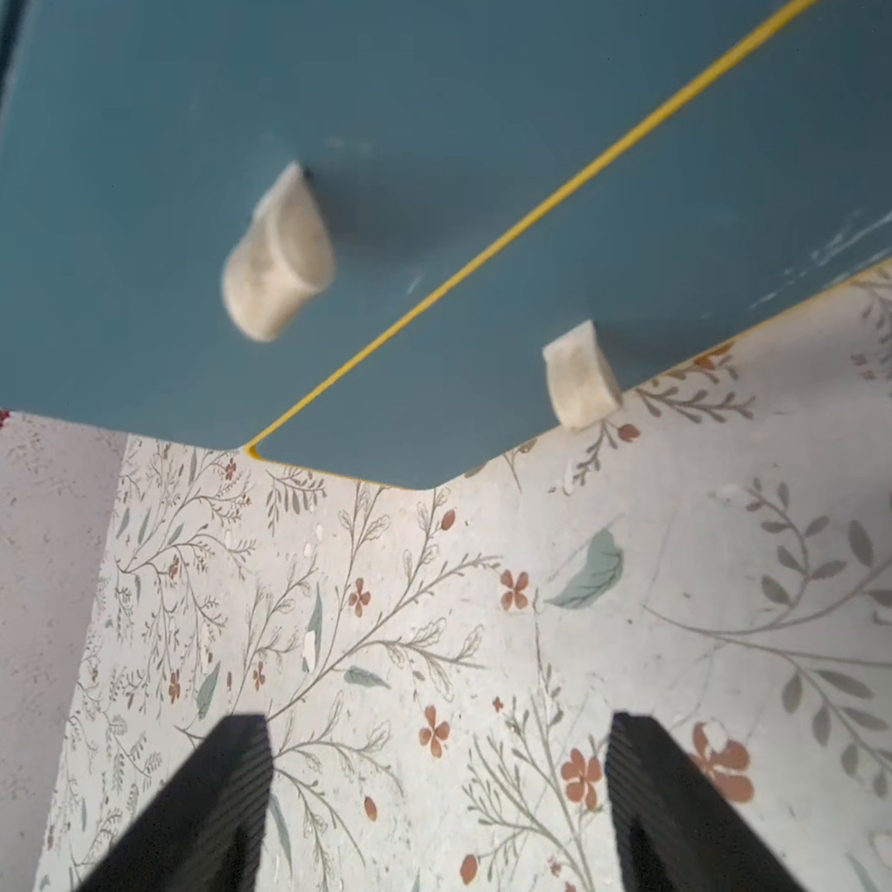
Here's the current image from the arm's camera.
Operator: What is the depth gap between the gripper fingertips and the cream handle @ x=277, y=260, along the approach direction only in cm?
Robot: 1.8 centimeters.
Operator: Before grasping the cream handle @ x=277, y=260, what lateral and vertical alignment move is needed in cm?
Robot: Left: 2.2 centimeters and up: 6.9 centimeters.
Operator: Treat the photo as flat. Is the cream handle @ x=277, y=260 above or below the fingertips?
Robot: Above.
